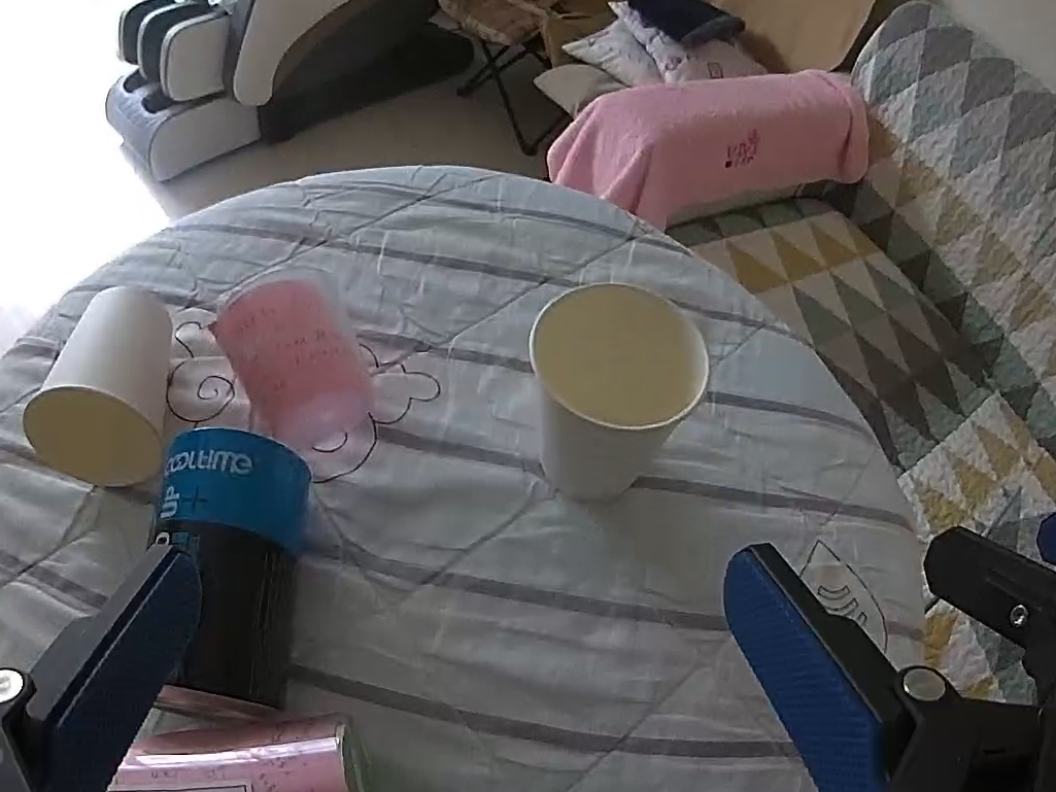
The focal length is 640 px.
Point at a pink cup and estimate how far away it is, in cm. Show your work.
Position in the image: (285, 337)
Edges: (255, 283), (339, 437)
Apparent size = √((339 - 255)² + (437 - 283)²) = 175 px
Actual size ≈ 8.5 cm
Depth = focal length · actual size / apparent size = 640 · 8.5 / 175 = 31.1 cm
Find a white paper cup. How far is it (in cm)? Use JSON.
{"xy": [617, 360], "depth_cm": 24.6}
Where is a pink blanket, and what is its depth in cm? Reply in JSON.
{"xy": [663, 151], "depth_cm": 80.7}
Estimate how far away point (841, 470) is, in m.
0.304
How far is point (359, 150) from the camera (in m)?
1.706
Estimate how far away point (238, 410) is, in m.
0.319
